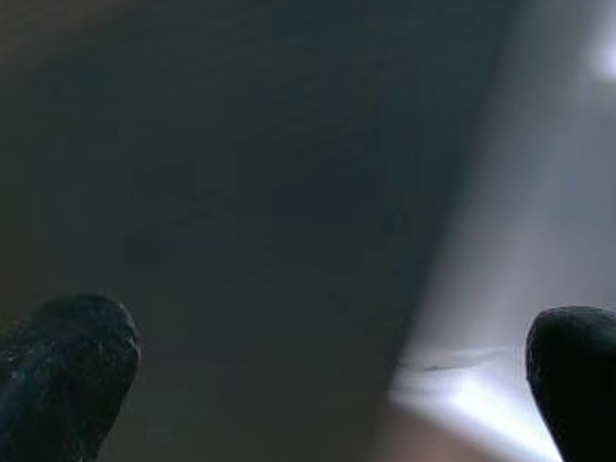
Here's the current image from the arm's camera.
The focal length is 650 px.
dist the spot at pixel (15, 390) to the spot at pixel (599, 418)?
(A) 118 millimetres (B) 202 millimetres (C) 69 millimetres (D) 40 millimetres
(C) 69 millimetres
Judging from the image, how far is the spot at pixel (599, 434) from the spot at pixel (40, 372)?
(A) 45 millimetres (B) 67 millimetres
(B) 67 millimetres
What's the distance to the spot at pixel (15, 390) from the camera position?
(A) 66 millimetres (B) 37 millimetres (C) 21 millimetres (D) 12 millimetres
(A) 66 millimetres
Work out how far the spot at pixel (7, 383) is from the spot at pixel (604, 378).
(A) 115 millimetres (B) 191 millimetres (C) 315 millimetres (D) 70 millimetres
(D) 70 millimetres
